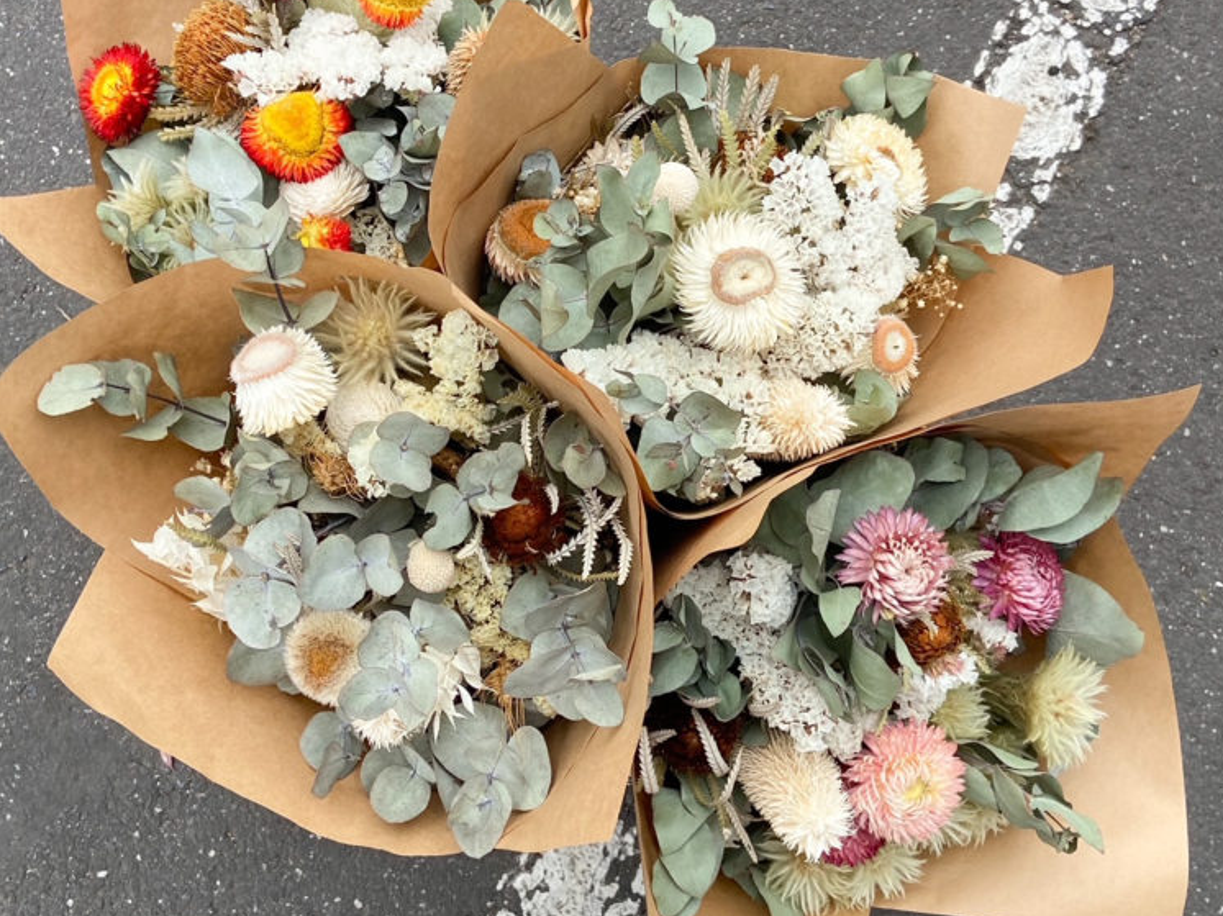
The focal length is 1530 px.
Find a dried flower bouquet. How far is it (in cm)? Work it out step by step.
Location: (361, 543)
Opposite edges: (102, 305), (623, 779)
Apparent size = √((623 − 102)² + (779 − 305)²) = 704 px
Real size ≈ 33.2 cm
Depth = focal length × real size / apparent size = 1530 × 33.2 / 704 = 72.2 cm
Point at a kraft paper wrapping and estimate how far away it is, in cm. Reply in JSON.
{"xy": [1000, 869], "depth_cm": 77.9}
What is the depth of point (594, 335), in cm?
73.7
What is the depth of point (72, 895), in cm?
114.1
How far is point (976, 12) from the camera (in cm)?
115.5
